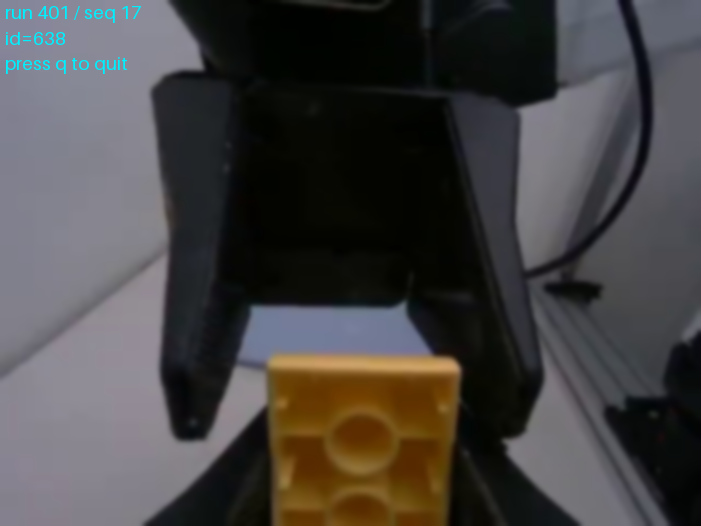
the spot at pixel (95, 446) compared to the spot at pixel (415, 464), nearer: the spot at pixel (415, 464)
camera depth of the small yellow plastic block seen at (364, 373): 2.7 in
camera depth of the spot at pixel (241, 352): 22.1 in
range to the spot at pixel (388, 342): 25.4 in
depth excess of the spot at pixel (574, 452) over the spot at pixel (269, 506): 17.0 in
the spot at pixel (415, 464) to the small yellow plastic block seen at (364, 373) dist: 0.8 in
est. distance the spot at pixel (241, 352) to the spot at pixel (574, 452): 16.9 in
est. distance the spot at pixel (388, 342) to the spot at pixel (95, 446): 15.1 in
